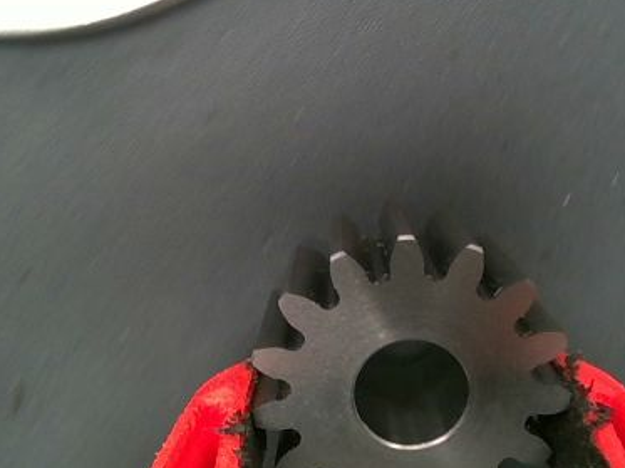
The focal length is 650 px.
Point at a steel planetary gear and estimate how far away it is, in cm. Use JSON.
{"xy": [414, 374], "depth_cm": 9.3}
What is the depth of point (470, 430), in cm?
8.5
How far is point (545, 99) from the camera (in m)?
0.110
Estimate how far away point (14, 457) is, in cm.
12.0
